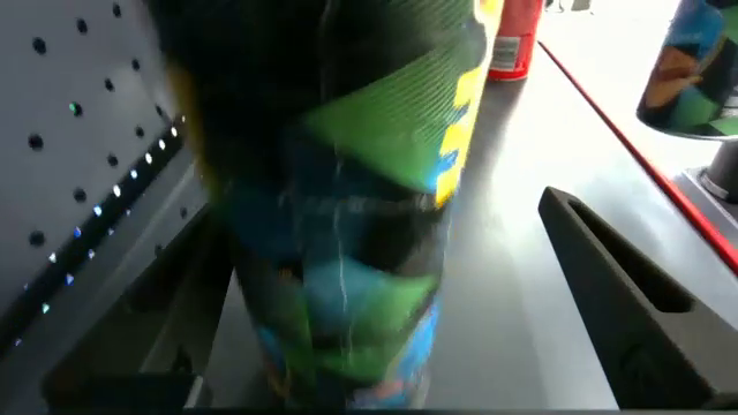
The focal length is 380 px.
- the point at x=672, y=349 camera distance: 0.069 meters
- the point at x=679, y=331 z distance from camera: 0.071 meters
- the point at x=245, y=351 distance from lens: 0.180 meters
